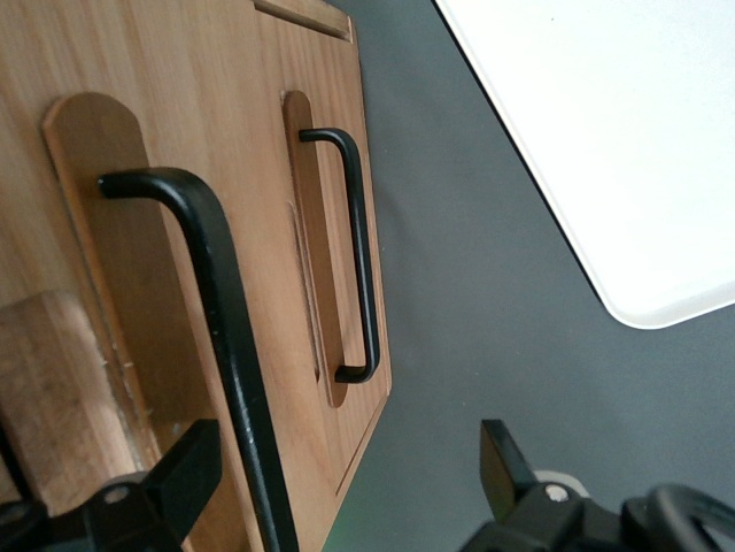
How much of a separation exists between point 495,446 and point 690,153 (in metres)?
0.304

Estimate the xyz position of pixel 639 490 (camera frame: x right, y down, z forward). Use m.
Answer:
(0.255, 0.205, 0.420)

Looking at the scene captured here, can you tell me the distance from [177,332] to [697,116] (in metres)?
0.353

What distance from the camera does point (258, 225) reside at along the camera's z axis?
21.1 centimetres

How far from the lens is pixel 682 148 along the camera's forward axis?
0.312m

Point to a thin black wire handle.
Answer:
(224, 346)

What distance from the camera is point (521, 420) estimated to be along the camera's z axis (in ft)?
1.417

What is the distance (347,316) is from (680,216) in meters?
0.260

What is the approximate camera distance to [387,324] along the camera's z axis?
0.442 meters

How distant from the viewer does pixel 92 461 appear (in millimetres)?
132

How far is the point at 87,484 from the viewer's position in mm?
131

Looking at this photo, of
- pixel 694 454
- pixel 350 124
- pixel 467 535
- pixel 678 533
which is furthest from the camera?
pixel 467 535

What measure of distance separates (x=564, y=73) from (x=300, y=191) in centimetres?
21.5

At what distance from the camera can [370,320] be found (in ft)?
0.946

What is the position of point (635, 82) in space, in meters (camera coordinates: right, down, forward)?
(0.184, -0.136, 0.306)

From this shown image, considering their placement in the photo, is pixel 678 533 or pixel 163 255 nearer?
pixel 678 533

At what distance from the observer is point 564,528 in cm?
8.4

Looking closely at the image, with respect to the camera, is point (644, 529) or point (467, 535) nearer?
point (644, 529)
